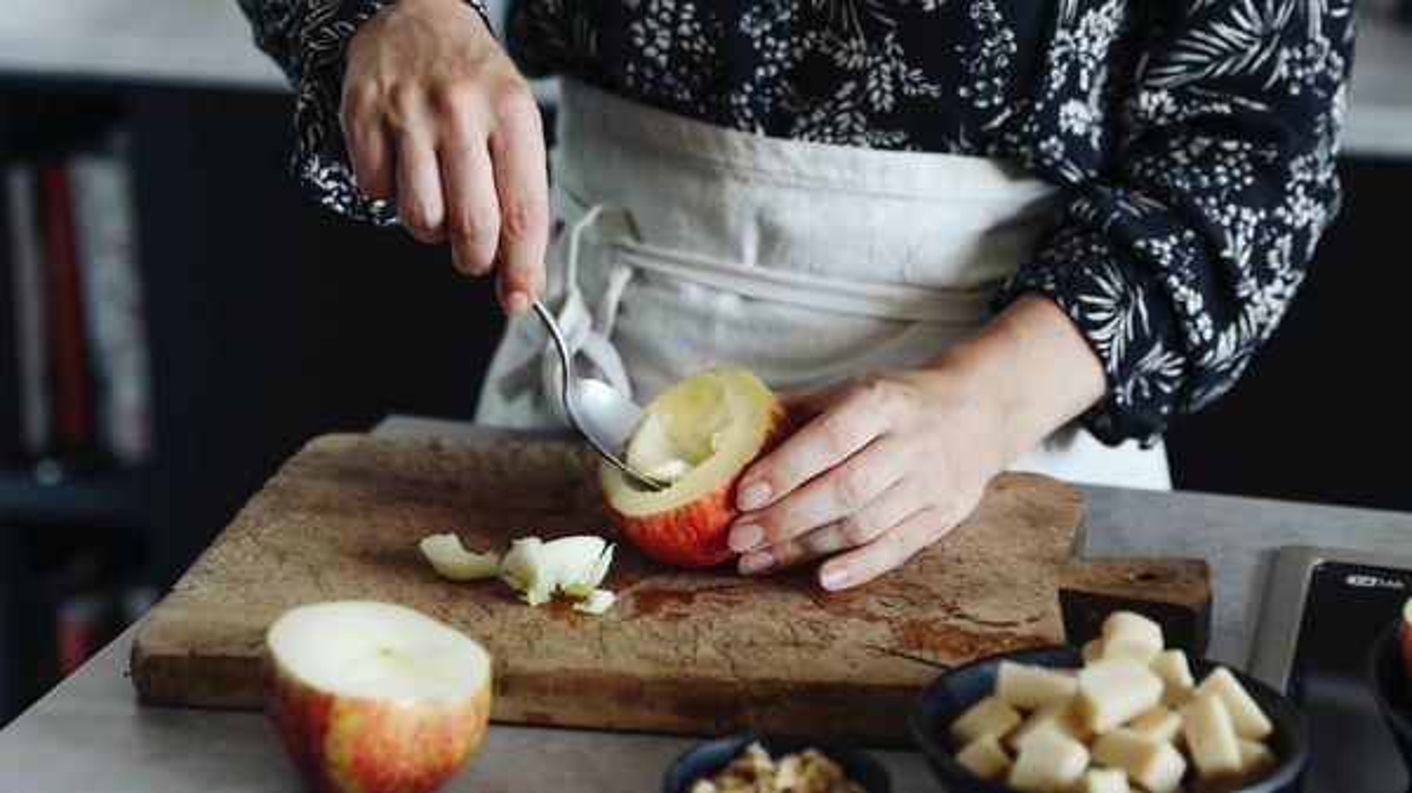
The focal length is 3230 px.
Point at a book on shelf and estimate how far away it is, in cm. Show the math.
Pixel: (114, 304)
Edges: (97, 156), (130, 464)
Size in pixels = √((130 - 97)² + (464 - 156)²) = 310 px
Actual size ≈ 22.4 cm
Depth = focal length · actual size / size in pixels = 3230 · 22.4 / 310 = 233.4 cm
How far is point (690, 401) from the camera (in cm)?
142.5
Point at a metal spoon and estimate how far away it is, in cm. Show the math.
Pixel: (596, 408)
Edges: (535, 302), (648, 488)
Size in pixels = √((648 - 535)² + (488 - 302)²) = 218 px
Actual size ≈ 9.7 cm
Depth = focal length · actual size / size in pixels = 3230 · 9.7 / 218 = 143.7 cm
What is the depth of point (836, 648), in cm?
128.9
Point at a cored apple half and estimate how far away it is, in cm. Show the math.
Pixel: (693, 464)
Edges: (643, 554), (744, 370)
Size in pixels = √((744 - 643)² + (554 - 370)²) = 210 px
Actual size ≈ 9.0 cm
Depth = focal length · actual size / size in pixels = 3230 · 9.0 / 210 = 138.4 cm
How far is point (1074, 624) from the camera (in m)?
1.33
